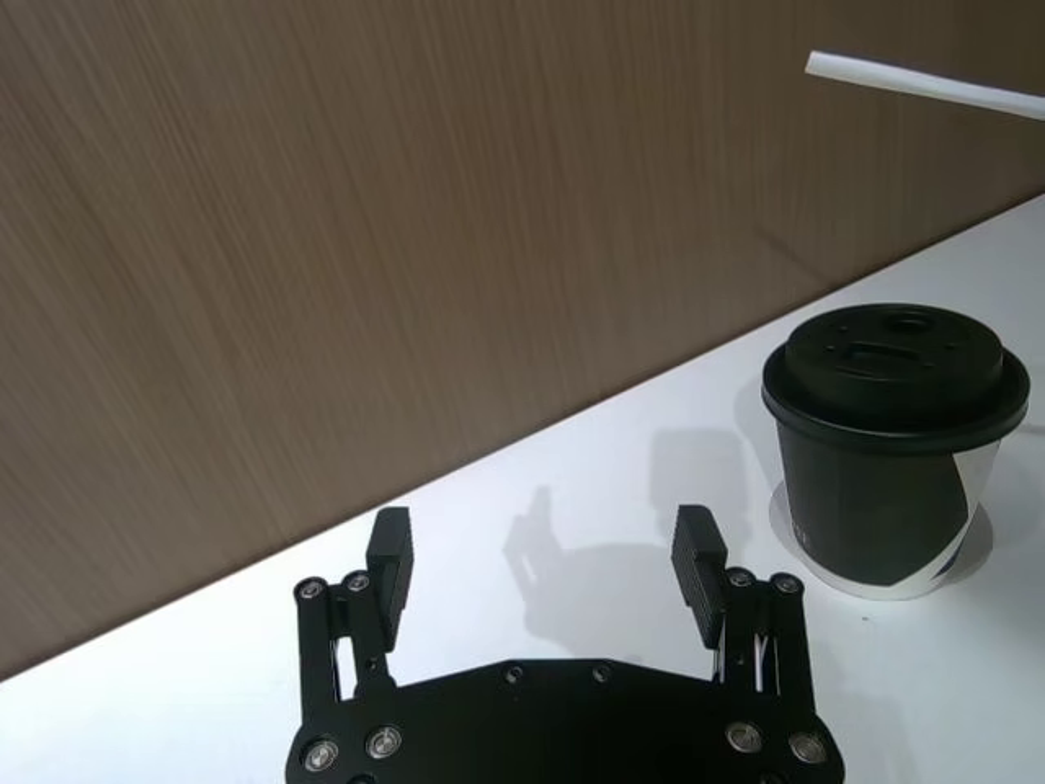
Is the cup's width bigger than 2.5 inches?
Yep.
